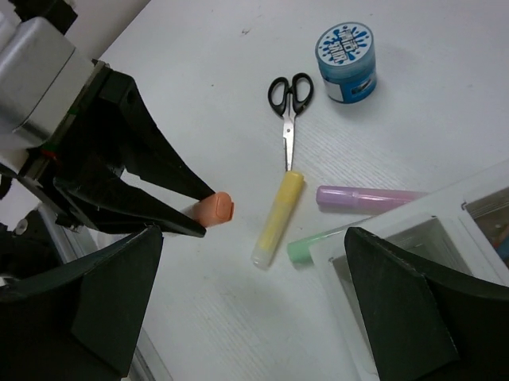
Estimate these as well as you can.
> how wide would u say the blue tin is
It's about 6.2cm across.
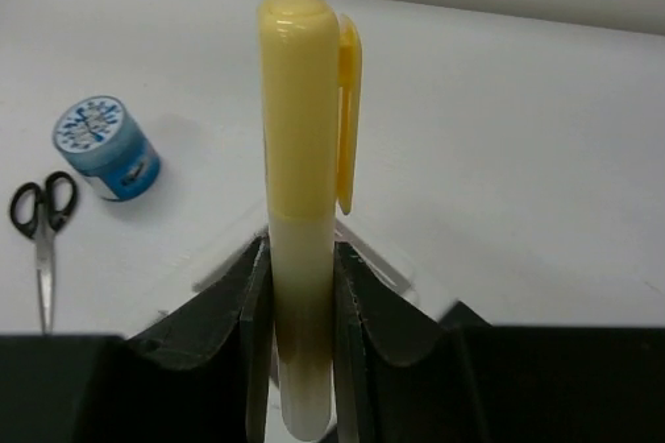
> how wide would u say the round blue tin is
It's about 5.9cm across.
